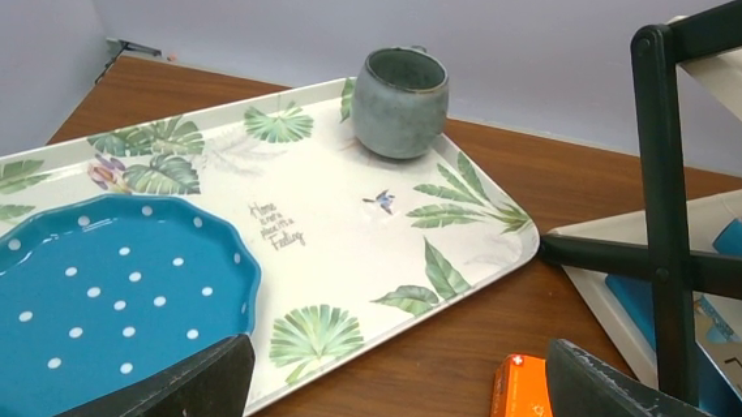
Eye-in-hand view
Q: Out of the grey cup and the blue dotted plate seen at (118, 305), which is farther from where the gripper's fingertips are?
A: grey cup
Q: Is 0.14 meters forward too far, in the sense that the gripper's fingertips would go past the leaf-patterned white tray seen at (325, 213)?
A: Nope
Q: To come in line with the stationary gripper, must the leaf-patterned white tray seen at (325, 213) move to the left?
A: Nope
